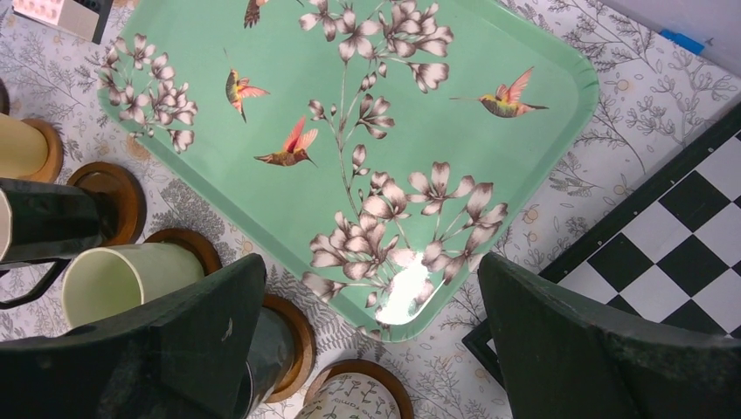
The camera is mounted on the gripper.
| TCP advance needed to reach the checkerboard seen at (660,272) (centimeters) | 7.2 |
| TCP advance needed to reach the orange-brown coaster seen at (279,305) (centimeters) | 9.1 |
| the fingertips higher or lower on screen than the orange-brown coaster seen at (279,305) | higher |
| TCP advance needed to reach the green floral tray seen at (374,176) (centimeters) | 17.8 |
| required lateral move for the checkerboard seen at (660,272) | right |
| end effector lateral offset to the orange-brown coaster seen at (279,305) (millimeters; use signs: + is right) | -95 |
